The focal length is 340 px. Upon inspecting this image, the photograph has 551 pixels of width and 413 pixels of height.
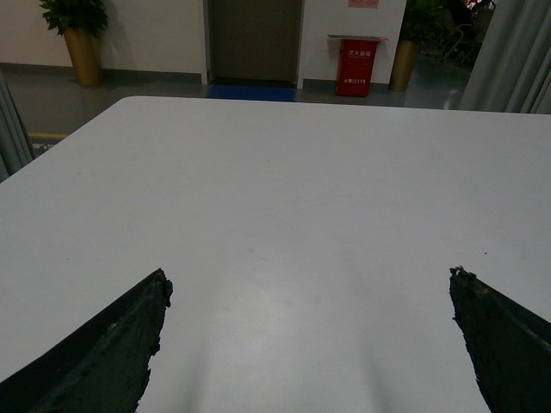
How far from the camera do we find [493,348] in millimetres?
83

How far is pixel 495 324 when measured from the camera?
0.270ft

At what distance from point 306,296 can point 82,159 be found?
34.1cm

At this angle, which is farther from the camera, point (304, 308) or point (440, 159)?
point (440, 159)

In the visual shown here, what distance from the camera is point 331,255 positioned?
0.919 ft

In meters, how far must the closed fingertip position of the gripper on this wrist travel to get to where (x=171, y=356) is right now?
0.131

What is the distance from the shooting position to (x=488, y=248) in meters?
0.297

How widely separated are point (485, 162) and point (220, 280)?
409mm

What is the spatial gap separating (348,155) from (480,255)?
0.221 meters

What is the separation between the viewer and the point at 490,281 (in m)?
0.260

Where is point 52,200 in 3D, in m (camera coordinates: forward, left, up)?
(0.337, 0.220, 0.011)

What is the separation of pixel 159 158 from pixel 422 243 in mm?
318

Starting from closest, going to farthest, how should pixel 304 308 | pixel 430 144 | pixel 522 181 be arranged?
pixel 304 308 < pixel 522 181 < pixel 430 144

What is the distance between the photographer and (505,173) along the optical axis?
435mm

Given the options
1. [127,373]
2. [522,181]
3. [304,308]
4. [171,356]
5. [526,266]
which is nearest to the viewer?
[127,373]

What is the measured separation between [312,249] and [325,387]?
120 mm

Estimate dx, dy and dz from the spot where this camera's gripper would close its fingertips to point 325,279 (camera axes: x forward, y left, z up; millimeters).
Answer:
(153, -28, -29)

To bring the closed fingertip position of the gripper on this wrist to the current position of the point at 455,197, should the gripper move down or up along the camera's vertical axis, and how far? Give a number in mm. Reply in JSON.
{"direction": "up", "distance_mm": 37}

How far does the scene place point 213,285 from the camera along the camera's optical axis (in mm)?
245

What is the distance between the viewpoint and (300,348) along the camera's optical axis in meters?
0.203

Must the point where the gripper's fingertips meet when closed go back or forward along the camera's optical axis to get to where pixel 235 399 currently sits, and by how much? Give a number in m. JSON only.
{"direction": "forward", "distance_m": 0.073}

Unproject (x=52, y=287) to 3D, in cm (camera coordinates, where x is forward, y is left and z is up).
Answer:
(23.8, 15.6, -5.3)

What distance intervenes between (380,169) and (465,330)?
1.163 feet

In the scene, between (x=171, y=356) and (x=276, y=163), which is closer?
(x=171, y=356)

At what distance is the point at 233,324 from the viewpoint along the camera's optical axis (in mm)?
216

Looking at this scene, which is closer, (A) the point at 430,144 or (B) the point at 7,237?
(B) the point at 7,237

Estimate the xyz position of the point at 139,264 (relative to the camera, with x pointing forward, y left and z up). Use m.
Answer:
(0.262, 0.104, -0.041)
